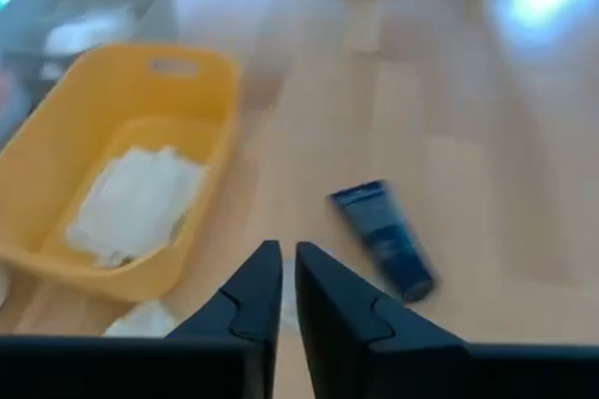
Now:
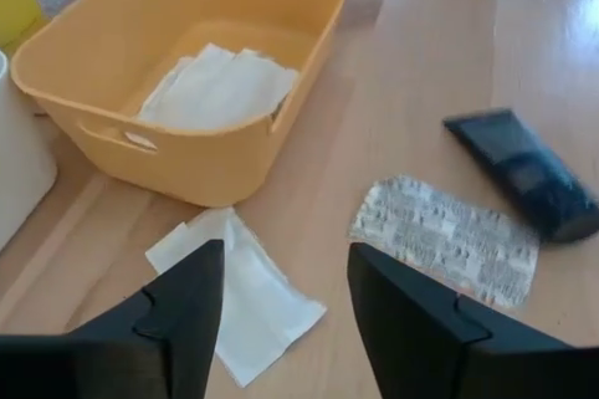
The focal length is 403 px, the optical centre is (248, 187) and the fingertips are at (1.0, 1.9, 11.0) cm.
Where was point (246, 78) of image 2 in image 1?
[162, 183]
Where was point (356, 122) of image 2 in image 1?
[260, 203]
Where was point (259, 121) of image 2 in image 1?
[159, 251]
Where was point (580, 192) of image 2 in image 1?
[419, 261]
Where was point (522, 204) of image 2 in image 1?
[383, 270]
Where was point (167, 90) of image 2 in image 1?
[99, 193]
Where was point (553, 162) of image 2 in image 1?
[403, 234]
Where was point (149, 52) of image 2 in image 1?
[80, 163]
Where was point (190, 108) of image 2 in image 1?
[118, 214]
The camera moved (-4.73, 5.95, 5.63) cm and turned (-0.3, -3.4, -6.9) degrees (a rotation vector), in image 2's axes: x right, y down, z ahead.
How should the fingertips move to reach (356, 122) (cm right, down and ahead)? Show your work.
In image 1: (260, 203)
Lens distortion: small
Corrected for the turn = (260, 203) rotated by (0.3, 3.4, 6.9) degrees = (282, 204)
Shift in y = 204 - 122 = 82 px
Pixels from centre = 204 - 187 = 17 px
Depth = (focal length · move down - pixels from centre · move ahead) / shift = (403 · 5.95 - 17 · 5.63) / 82 = (2397.85 - 95.71) / 82 = 2302.14 / 82 = 28.1 cm
Right of the camera = (x - centre x) · depth / focal length = (356 - 248) · 28.1 / 403 = 7.5 cm
Down from the camera = (y - centre y) · depth / focal length = (122 - 187) · 28.1 / 403 = -4.5 cm
Offset = (right, down, depth) - fingertips = (7.5, -4.5, 28.1) - (1.0, 1.9, 11.0) = (6.5, -6.4, 17.1) cm
Would closing now pinch that exact spot? no
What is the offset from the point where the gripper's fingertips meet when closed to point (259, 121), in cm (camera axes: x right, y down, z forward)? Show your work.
In image 1: (159, 251)
Lens distortion: small
Corrected for the turn = (159, 251) rotated by (0.3, 3.4, 6.9) degrees = (177, 239)
Shift in y = 239 - 121 = 118 px
Pixels from centre = 239 - 187 = 52 px
Depth = (focal length · move down - pixels from centre · move ahead) / shift = (403 · 5.95 - 52 · 5.63) / 118 = (2397.85 - 292.76) / 118 = 2105.09 / 118 = 17.8 cm
Right of the camera = (x - centre x) · depth / focal length = (259 - 248) · 17.8 / 403 = 0.5 cm
Down from the camera = (y - centre y) · depth / focal length = (121 - 187) · 17.8 / 403 = -2.9 cm
Offset = (right, down, depth) - fingertips = (0.5, -2.9, 17.8) - (1.0, 1.9, 11.0) = (-0.5, -4.8, 6.8) cm
Would closing now pinch that exact spot? no
